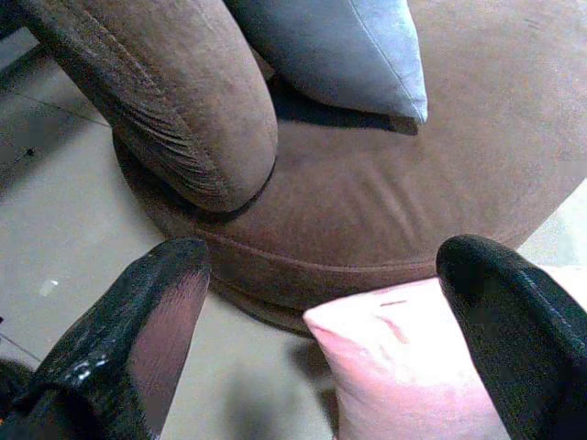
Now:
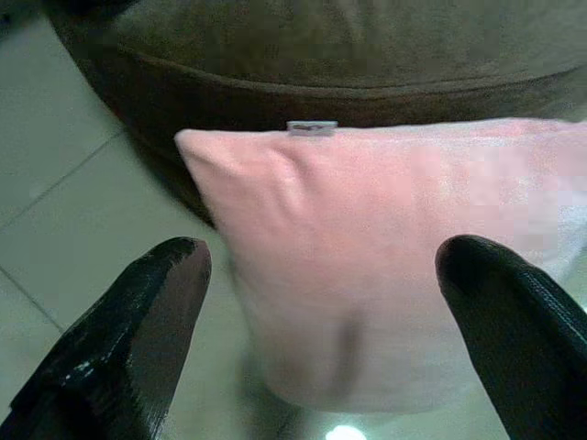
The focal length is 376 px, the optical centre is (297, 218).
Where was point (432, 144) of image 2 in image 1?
hidden
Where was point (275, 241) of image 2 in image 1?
[382, 375]
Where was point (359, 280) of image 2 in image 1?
[441, 391]
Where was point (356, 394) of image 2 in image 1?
out of view
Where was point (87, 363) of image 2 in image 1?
on the gripper
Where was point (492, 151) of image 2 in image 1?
hidden
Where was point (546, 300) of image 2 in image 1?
on the gripper
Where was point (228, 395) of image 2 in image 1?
out of view
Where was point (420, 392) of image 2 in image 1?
out of view
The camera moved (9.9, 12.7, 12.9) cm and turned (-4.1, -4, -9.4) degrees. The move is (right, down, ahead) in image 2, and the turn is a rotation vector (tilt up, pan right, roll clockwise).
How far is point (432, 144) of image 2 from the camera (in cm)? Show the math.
Match in image 1: hidden, so can't triangulate
Depth ≈ 22.8 cm
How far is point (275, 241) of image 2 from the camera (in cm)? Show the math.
Match in image 1: (382, 375)
Lens distortion: small
Corrected for the turn = (382, 375) rotated by (4.1, 4, 9.4) degrees = (383, 360)
Parallax in y = 360 - 241 = 119 px
Pixels from centre = 360 - 218 = 142 px
Depth = (focal length × move down - pixels from centre × move ahead) / parallax = (376 × 12.7 - 142 × 12.9) / 119 = (4775.2 - 1831.8) / 119 = 2943.4 / 119 = 24.7 cm
